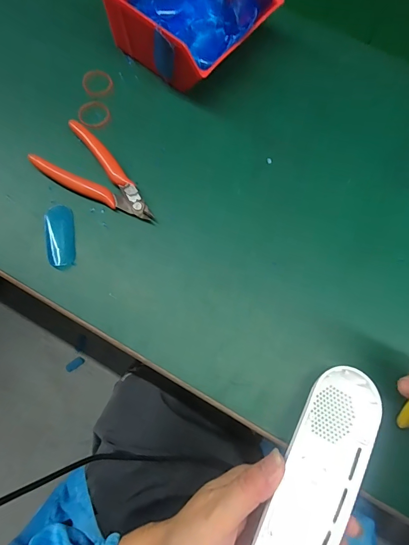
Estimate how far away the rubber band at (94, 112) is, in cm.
33.0
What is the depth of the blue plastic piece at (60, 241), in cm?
30.2
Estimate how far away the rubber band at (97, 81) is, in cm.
34.3
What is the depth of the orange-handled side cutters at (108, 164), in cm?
31.0
